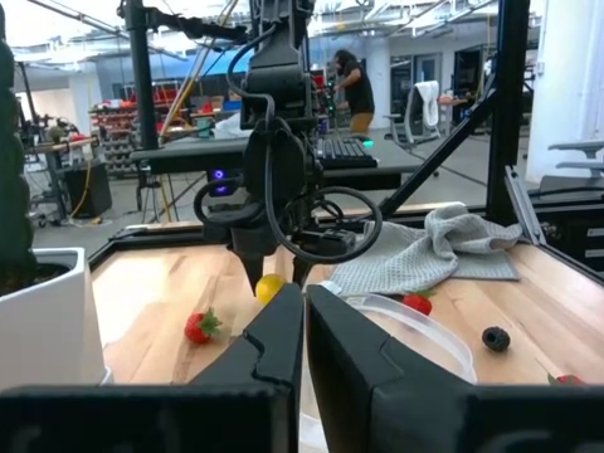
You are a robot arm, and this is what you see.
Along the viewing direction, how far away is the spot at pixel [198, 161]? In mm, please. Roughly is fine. 1150 mm
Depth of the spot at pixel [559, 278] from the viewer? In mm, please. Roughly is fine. 556 mm
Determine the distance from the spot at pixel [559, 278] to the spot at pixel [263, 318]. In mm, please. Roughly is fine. 585 mm
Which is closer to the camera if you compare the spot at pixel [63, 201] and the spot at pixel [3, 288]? The spot at pixel [3, 288]
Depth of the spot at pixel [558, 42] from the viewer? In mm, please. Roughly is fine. 3204 mm
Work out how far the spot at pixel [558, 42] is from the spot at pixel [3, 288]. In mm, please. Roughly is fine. 3882 mm
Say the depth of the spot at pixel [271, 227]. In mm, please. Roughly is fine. 400 mm
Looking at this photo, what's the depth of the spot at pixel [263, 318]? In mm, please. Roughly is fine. 82 mm
